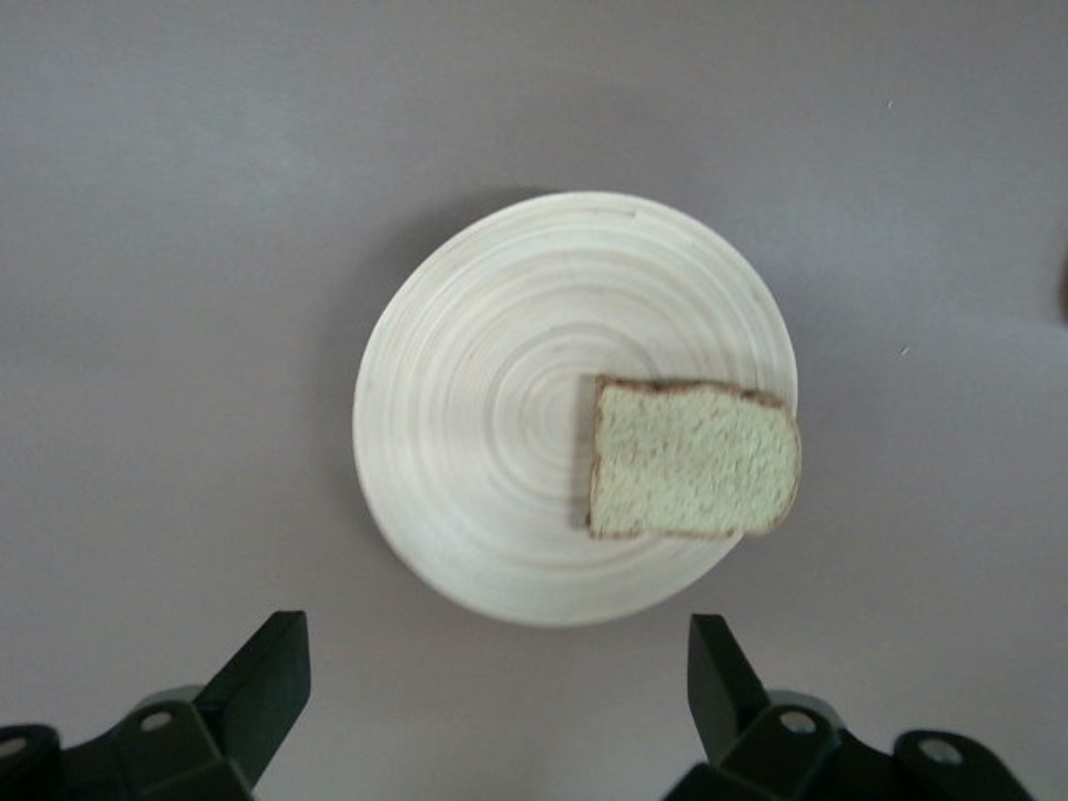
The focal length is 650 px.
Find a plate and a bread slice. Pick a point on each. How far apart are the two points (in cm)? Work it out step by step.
Plate: at (569, 287), depth ≈ 42.4 cm
Bread slice: at (695, 459), depth ≈ 45.1 cm
Offset across the image ≈ 14.5 cm
Depth offset = 45.1 - 42.4 = 2.7 cm
Straight-line distance = √(offset across the image² + depth offset²) = √(14.5² + 2.7²) = 14.7 cm
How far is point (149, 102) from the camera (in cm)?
36.5
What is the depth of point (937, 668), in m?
0.608
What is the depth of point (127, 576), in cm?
44.4
